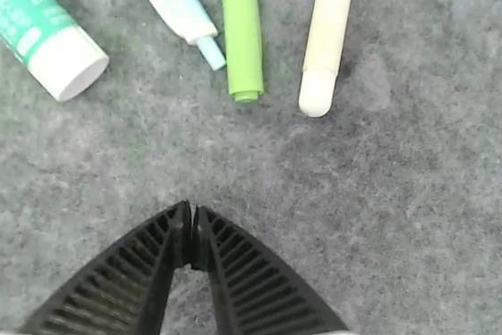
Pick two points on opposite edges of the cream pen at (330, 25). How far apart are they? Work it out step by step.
Actual size ≈ 1.3 cm
Edges: (310, 22), (345, 28)
Size in pixels = √((345 - 310)² + (28 - 22)²) = 36 px
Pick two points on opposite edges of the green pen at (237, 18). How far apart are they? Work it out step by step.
Actual size ≈ 1.2 cm
Edges: (223, 20), (259, 17)
Size in pixels = √((259 - 223)² + (20 - 17)²) = 36 px
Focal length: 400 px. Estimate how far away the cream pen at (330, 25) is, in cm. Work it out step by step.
Distance = focal length × actual size / size in pixels = 400 × 1.3 / 36 = 14.4 cm
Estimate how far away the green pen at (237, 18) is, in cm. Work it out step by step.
Distance = focal length × actual size / size in pixels = 400 × 1.2 / 36 = 13.3 cm
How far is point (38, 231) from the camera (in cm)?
12.6
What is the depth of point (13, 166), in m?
0.126
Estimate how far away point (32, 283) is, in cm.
12.5
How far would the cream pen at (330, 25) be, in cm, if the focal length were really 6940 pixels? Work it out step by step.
Distance = focal length × actual size / size in pixels = 6940 × 1.3 / 36 = 250.6 cm
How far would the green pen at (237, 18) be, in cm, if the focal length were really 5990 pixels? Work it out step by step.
Distance = focal length × actual size / size in pixels = 5990 × 1.2 / 36 = 199.7 cm
